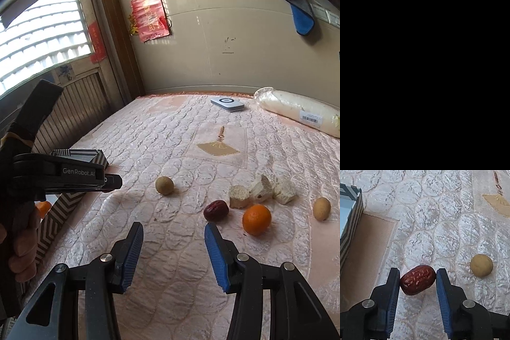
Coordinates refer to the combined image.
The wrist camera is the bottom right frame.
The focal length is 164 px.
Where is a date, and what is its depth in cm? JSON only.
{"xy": [418, 279], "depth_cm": 11.2}
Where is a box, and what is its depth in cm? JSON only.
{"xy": [345, 231], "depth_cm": 12.2}
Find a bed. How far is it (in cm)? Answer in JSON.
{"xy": [419, 194], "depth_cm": 19.6}
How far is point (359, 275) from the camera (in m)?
0.14
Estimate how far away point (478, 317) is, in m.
0.07
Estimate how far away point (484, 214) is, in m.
0.21
